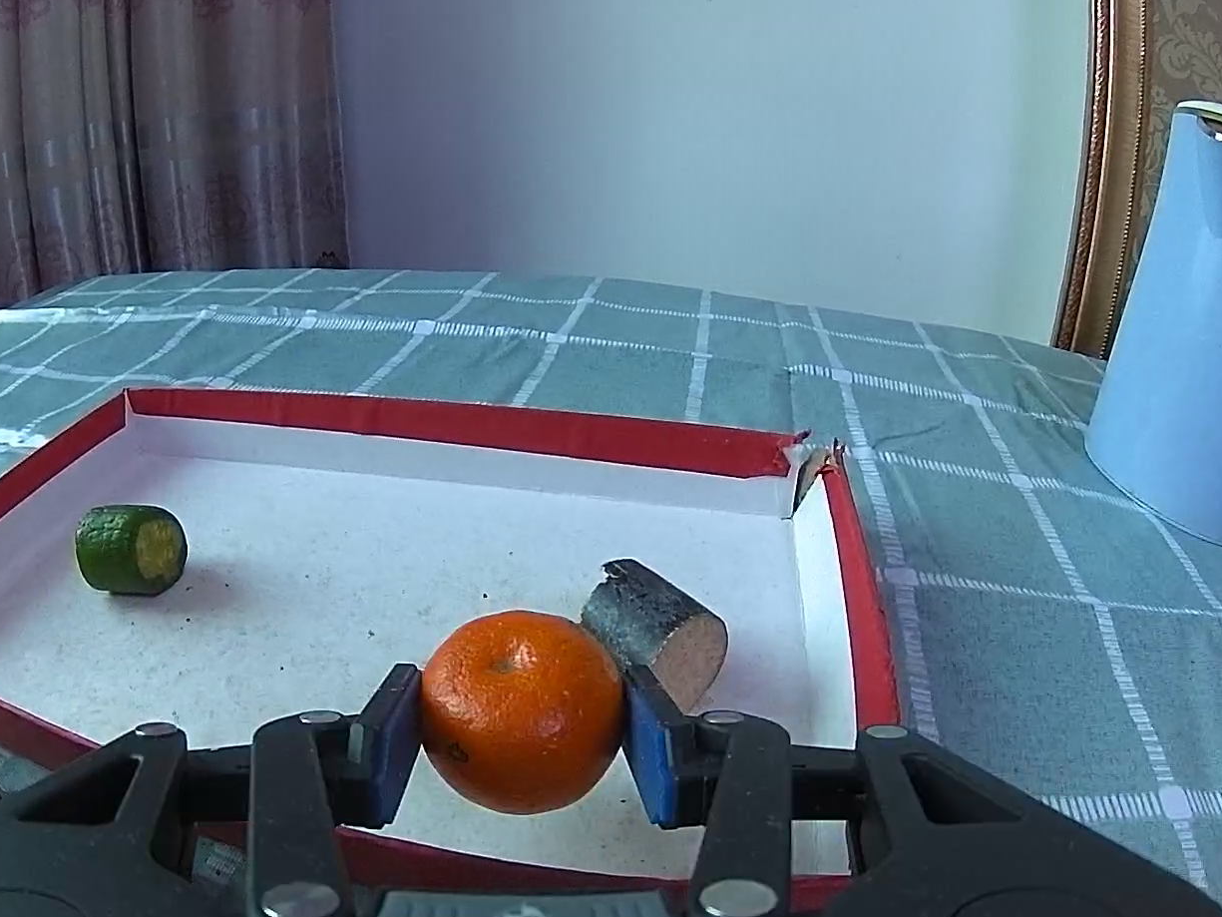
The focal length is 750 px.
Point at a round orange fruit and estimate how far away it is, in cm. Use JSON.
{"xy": [520, 691], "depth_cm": 12.2}
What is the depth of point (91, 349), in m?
0.486
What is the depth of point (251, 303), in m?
0.576
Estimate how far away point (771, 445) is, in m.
0.280
